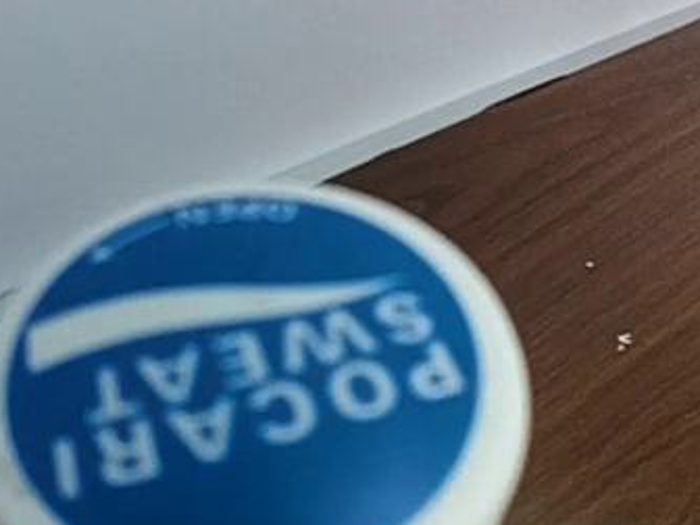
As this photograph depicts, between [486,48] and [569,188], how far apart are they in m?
0.132

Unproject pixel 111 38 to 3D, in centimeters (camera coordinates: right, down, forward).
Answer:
(-10.9, -10.4, 30.0)

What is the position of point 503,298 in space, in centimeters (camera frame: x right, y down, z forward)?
(7.2, 1.7, 32.3)

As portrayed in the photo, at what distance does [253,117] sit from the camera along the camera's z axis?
0.377m

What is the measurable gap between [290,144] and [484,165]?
0.371 feet

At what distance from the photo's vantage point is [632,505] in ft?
0.811

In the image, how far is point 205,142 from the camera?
367mm

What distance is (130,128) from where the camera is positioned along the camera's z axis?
33.5 centimetres

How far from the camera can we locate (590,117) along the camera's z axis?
431 millimetres

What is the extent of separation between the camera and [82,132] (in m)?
0.319

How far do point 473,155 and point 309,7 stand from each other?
0.128 metres

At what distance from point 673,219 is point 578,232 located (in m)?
0.061

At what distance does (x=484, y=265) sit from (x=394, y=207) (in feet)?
0.198

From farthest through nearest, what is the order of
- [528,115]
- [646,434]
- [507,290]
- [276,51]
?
[528,115] → [276,51] → [507,290] → [646,434]

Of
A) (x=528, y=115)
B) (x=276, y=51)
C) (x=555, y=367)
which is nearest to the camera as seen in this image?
(x=555, y=367)

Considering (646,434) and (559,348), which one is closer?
(646,434)

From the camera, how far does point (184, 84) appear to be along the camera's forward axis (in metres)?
0.339

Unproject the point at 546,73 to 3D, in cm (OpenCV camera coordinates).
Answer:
(14.1, -13.0, 47.1)

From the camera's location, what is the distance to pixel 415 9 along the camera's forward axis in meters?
0.399

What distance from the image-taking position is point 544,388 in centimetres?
28.7

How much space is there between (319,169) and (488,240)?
10.9 cm

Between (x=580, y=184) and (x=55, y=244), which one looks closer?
(x=55, y=244)

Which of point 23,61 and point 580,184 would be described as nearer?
point 23,61
